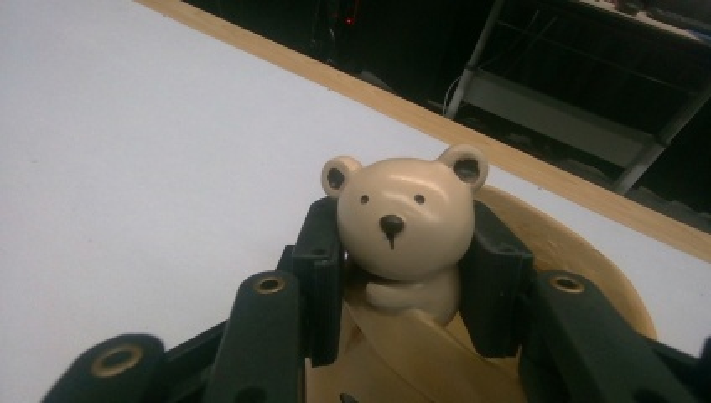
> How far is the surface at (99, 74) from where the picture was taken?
The surface at (99, 74) sits about 26.1 cm away.
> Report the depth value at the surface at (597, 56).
Close to 153.9 cm.
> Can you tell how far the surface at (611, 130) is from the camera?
It's about 140.4 cm away.
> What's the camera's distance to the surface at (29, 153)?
Looks like 18.8 cm.
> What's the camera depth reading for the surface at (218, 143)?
That's 23.3 cm.
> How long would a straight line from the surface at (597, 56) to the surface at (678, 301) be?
Around 170.9 cm, point to point.
